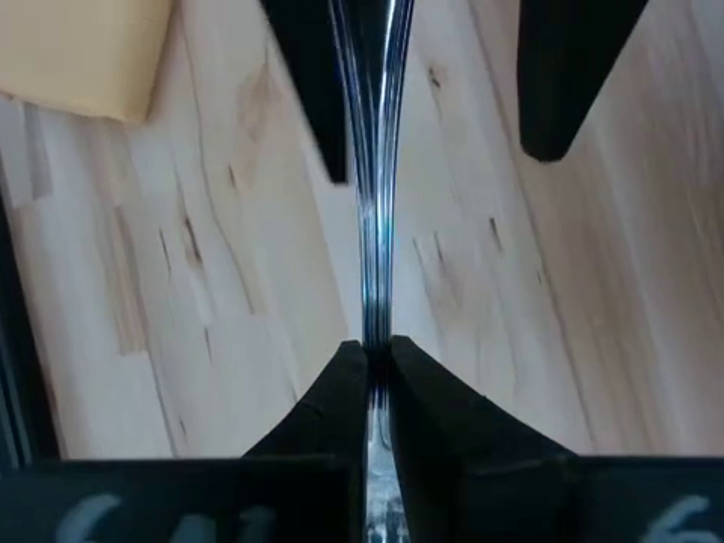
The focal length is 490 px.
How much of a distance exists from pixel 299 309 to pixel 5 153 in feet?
0.801

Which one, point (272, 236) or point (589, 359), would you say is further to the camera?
point (272, 236)

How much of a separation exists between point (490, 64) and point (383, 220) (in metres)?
0.157

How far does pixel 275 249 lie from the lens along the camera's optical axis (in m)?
0.261

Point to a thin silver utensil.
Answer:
(368,196)

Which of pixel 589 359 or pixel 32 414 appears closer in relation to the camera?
pixel 589 359

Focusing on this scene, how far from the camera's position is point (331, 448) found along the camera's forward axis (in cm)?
6.0

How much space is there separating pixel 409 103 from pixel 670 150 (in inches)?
4.38

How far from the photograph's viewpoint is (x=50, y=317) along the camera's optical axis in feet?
1.027

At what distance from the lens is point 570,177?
0.217m

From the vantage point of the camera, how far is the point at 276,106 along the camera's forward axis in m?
0.258

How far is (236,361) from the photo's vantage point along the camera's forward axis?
27.1 centimetres

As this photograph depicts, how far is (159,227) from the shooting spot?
283mm

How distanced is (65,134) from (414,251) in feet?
0.783

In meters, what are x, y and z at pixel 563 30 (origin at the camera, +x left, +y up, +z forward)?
(-0.034, 0.041, 0.086)

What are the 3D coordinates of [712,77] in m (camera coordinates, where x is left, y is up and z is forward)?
(-0.137, 0.076, 0.201)

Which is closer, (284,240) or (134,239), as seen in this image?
(284,240)

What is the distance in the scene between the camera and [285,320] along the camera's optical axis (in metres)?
0.261
